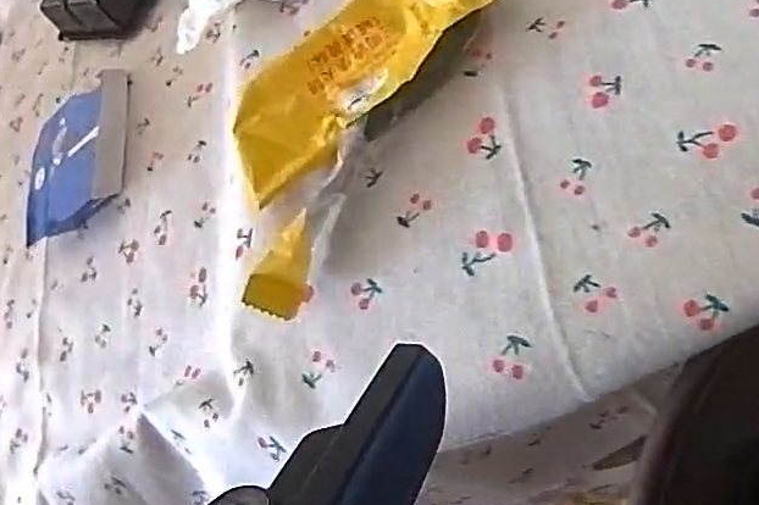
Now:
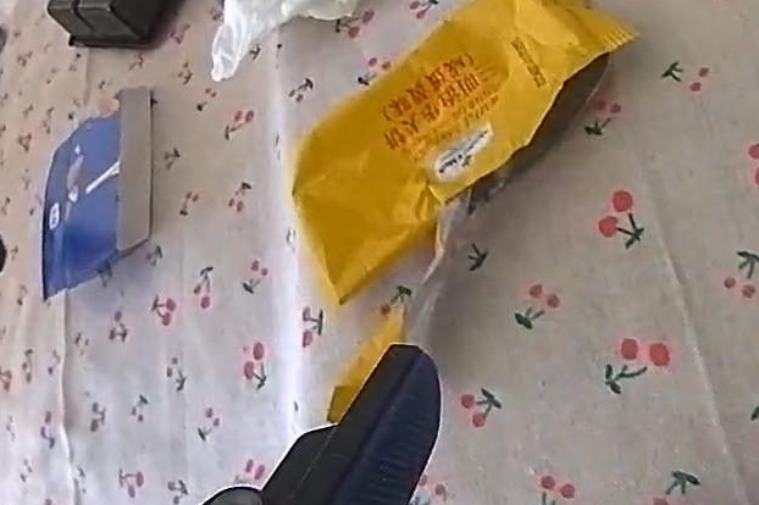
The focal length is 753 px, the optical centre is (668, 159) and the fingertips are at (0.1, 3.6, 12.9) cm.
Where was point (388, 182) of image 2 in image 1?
[308, 120]
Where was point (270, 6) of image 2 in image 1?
out of view
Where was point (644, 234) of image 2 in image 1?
[501, 150]
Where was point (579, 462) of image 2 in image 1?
[436, 332]
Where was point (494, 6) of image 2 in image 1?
out of view
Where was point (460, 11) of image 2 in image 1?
out of view
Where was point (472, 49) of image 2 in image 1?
[380, 13]
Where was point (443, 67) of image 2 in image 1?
[355, 28]
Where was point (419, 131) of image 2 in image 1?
[334, 79]
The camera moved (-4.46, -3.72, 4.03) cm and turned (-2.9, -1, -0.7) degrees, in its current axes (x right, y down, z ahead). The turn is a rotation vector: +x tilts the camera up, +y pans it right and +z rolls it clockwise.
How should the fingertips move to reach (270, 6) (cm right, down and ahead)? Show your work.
Match in image 1: out of view, so can't triangulate
Estimated depth ~ 25.9 cm
Right of the camera ~ -15.5 cm
Down from the camera ~ -6.0 cm
Offset = (right, down, depth) - fingertips = (-15.5, -6.0, 25.9) - (0.1, 3.6, 12.9) = (-15.6, -9.6, 13.0) cm
If I closed now, would that point be between the fingertips? no
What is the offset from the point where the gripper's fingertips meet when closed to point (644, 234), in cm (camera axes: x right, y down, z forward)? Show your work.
Match in image 1: (501, 150)
Lens distortion: small
Corrected for the turn = (501, 150) rotated by (2.9, 1, 0.7) degrees = (515, 110)
Shift in x = 515 - 644 = -129 px
Pixels from centre = 515 - 668 = -153 px
Depth = (focal length * move right - pixels from centre * move ahead) / shift = (753 * (-4.46) - (-153) * 4.03) / (-129) = (-3358.38 - (-616.59)) / (-129) = -2741.79 / (-129) = 21.3 cm
Right of the camera = (x - centre x) * depth / focal length = (644 - 668) * 21.3 / 753 = -0.7 cm
Down from the camera = (y - centre y) * depth / focal length = (234 - 159) * 21.3 / 753 = 2.1 cm
Offset = (right, down, depth) - fingertips = (-0.7, 2.1, 21.3) - (0.1, 3.6, 12.9) = (-0.8, -1.5, 8.4) cm
If I closed now, would that point be between the fingertips? no
